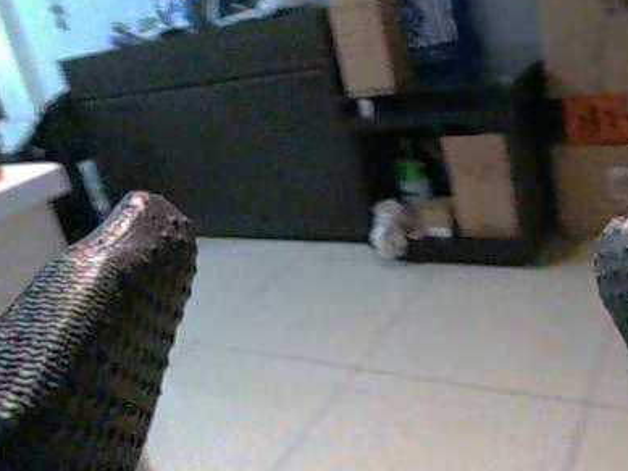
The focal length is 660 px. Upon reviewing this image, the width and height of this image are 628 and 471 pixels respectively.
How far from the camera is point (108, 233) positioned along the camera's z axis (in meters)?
0.09

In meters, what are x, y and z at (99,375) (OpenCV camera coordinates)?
(-0.021, 0.014, 0.068)

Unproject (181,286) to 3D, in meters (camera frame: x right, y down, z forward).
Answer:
(-0.018, 0.007, 0.094)

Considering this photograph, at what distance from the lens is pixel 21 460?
67 mm

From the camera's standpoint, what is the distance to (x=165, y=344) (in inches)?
3.50

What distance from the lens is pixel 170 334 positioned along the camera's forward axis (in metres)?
0.09

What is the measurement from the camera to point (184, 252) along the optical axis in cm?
9.6

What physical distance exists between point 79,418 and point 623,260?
2.83 inches

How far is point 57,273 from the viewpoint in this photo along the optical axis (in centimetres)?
7.9

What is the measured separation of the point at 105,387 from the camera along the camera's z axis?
0.227 ft

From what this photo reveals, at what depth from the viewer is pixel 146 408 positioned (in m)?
0.08

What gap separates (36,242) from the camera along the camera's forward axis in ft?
2.74

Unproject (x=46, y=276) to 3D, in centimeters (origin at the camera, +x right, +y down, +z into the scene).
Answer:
(-3.1, 0.5, 7.9)
